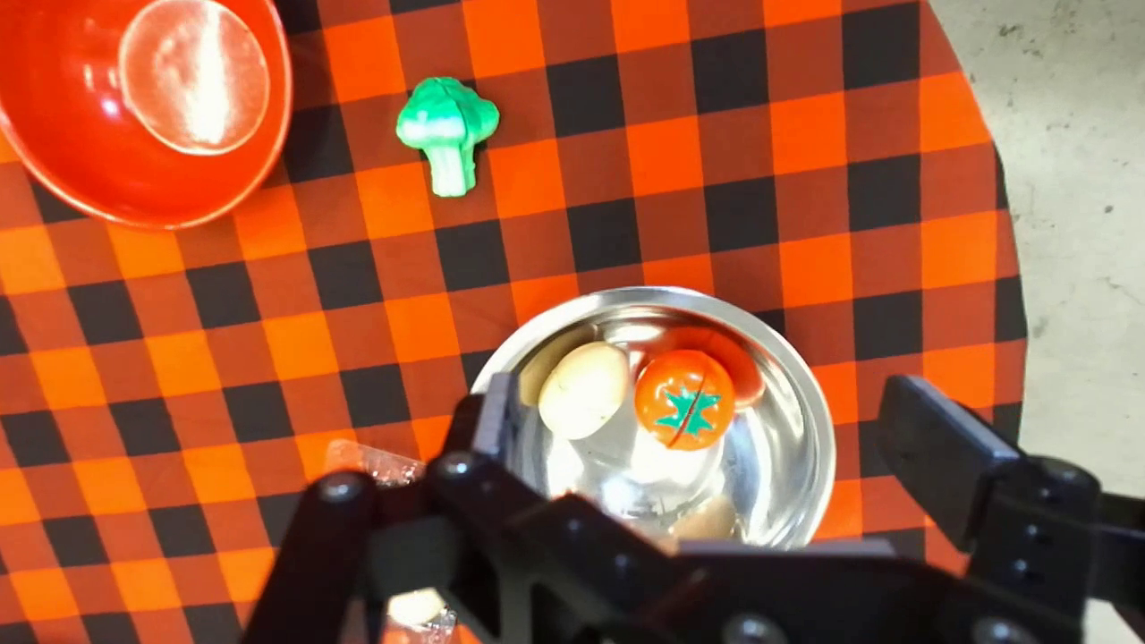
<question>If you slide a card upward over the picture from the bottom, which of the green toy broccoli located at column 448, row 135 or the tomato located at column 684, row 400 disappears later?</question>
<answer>The green toy broccoli.</answer>
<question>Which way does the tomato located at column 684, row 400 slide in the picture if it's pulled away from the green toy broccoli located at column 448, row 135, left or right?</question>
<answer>Right.</answer>
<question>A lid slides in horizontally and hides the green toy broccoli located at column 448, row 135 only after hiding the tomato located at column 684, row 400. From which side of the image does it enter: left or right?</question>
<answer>Right.</answer>
